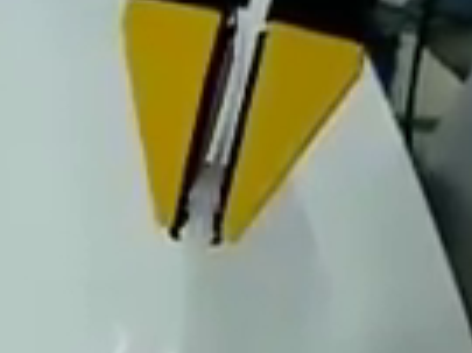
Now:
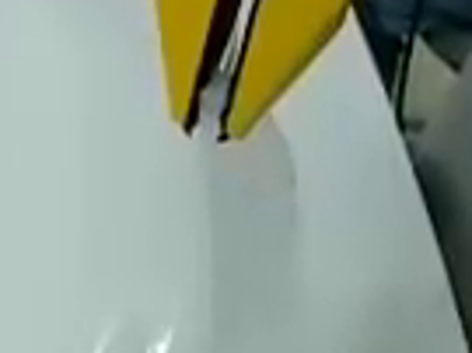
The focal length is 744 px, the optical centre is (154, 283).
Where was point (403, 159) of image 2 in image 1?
[406, 161]
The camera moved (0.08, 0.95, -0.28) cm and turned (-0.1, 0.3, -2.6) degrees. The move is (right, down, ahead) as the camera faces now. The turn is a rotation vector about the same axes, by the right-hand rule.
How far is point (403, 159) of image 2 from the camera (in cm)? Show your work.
Same point in image 1: (406, 161)
Lens distortion: too large to triangulate
Depth by eye ~ 39.8 cm
